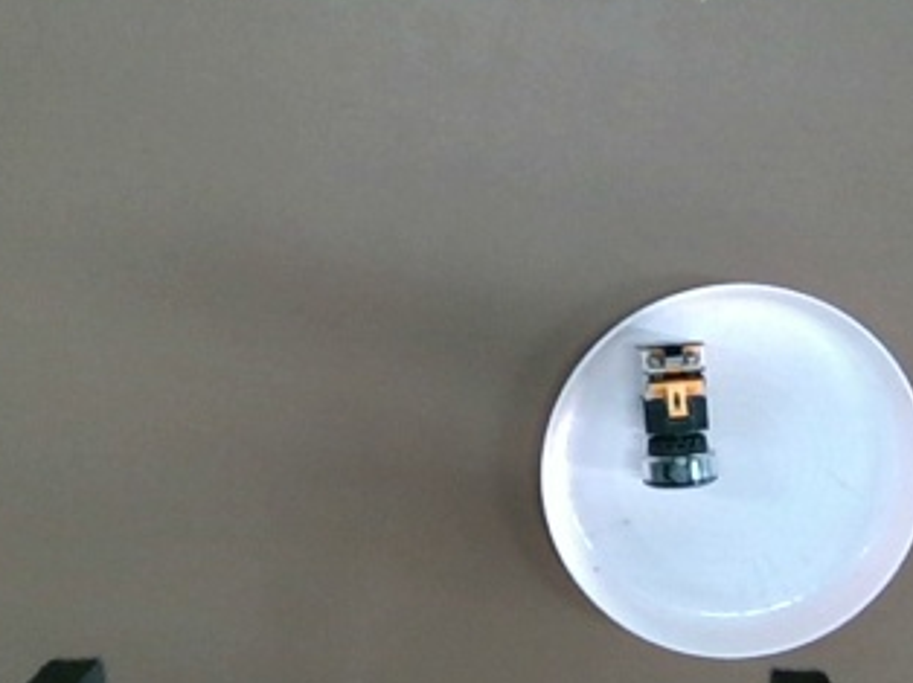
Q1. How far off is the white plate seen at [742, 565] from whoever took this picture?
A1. 0.558m

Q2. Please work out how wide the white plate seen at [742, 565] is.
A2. 0.185m

